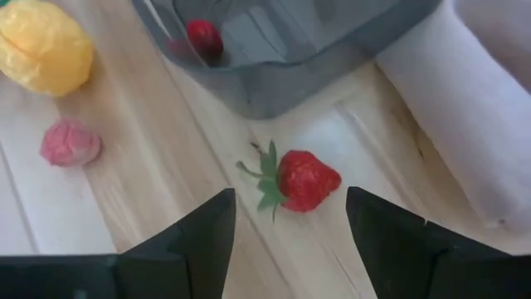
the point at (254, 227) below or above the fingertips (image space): below
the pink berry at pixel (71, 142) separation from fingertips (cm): 13.0
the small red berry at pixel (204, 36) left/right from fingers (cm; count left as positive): +4.7
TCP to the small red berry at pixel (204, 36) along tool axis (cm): 7.4
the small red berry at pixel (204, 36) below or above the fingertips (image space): above
